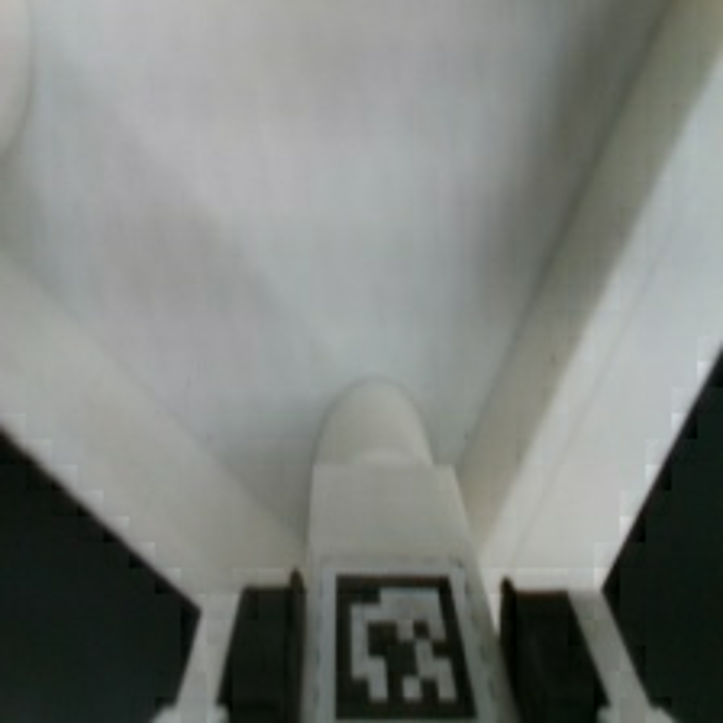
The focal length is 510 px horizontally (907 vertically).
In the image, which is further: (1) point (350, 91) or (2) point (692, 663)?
(2) point (692, 663)

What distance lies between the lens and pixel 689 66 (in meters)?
0.107

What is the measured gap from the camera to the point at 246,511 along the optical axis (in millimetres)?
132

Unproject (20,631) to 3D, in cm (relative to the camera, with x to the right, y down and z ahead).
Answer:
(-9.8, 4.4, 14.5)

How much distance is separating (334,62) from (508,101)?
0.140 ft

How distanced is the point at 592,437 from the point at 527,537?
0.019m

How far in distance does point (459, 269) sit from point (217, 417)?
67mm

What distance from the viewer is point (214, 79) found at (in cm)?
12.0

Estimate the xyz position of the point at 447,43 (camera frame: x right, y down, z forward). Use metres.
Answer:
(0.019, -0.042, 0.121)

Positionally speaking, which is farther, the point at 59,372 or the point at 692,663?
the point at 692,663

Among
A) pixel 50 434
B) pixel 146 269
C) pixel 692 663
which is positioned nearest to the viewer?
pixel 50 434

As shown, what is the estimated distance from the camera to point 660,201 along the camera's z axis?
10.5 centimetres

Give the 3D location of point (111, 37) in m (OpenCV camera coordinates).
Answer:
(-0.058, -0.041, 0.117)

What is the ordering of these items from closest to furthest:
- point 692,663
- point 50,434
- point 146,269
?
1. point 50,434
2. point 146,269
3. point 692,663

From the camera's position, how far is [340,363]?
0.438ft

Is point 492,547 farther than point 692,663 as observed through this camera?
No

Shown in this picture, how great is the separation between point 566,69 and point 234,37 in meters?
0.079

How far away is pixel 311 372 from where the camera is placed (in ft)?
0.437

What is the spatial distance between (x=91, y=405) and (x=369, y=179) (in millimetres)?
70

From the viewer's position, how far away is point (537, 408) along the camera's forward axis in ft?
0.378

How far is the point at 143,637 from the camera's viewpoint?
0.147m

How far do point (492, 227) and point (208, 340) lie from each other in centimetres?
7.4

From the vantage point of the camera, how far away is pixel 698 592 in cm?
15.5
